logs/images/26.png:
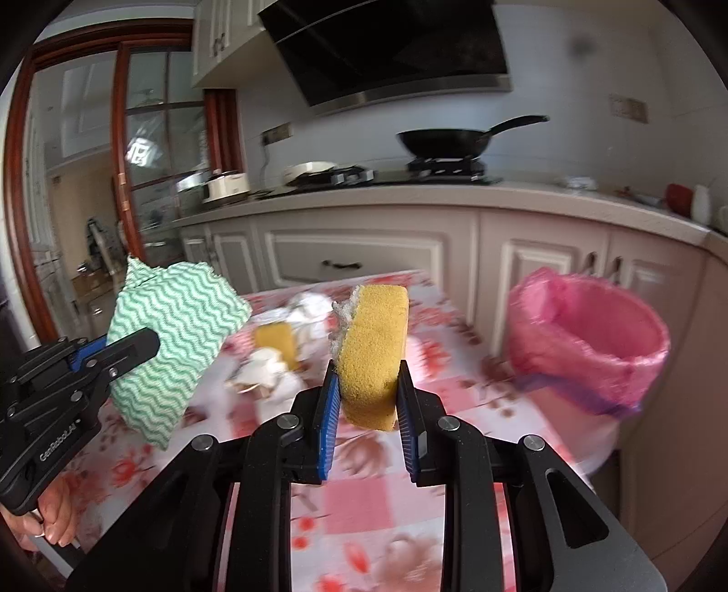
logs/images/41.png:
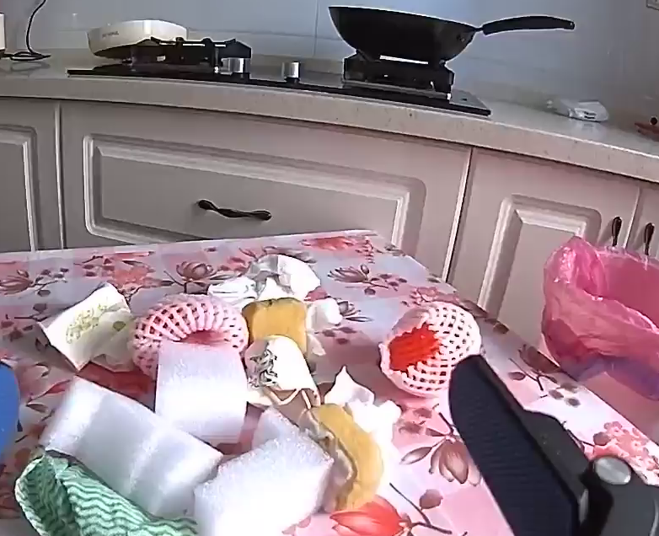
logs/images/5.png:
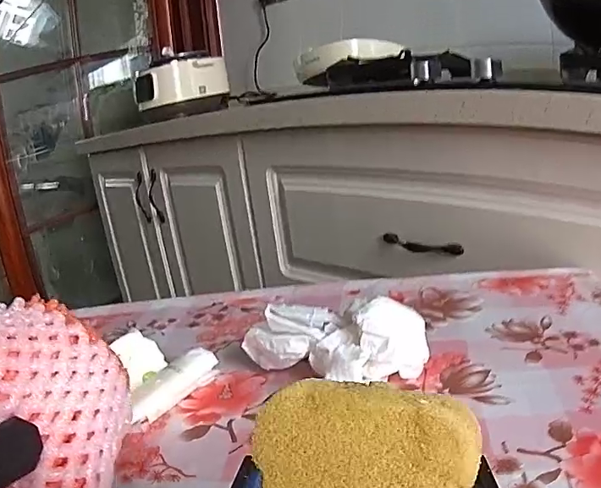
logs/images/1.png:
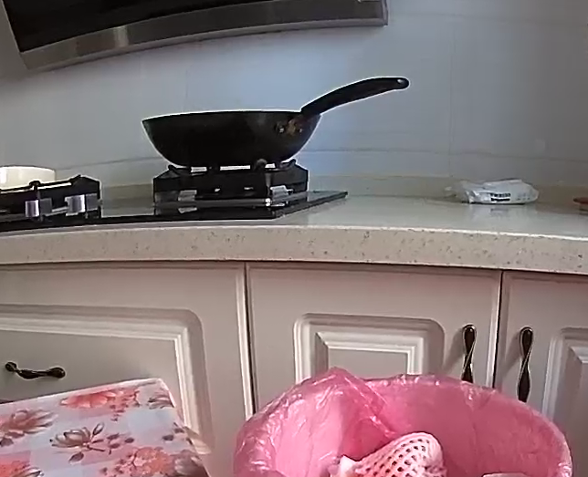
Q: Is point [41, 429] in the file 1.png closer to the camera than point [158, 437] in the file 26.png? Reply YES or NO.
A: NO
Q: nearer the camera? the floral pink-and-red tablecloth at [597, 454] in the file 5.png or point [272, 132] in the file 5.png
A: The floral pink-and-red tablecloth at [597, 454] in the file 5.png
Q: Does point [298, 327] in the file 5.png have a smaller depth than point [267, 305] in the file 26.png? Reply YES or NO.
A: YES
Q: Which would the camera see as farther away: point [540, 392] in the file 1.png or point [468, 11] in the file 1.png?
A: Point [468, 11] in the file 1.png
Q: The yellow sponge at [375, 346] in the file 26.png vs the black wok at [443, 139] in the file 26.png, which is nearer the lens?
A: The yellow sponge
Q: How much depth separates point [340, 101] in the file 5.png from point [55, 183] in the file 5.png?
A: 923mm
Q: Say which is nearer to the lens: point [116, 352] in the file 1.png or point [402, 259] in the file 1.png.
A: Point [402, 259] in the file 1.png
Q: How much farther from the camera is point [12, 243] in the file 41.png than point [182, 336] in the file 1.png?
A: 302mm
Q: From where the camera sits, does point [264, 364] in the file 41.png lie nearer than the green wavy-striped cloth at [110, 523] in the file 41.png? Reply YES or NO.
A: NO
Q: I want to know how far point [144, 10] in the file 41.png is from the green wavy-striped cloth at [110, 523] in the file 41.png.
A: 1445mm
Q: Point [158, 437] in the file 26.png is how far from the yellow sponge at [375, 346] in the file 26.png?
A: 150mm
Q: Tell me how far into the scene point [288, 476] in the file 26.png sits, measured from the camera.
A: 66mm
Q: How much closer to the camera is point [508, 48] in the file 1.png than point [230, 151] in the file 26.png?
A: 478mm
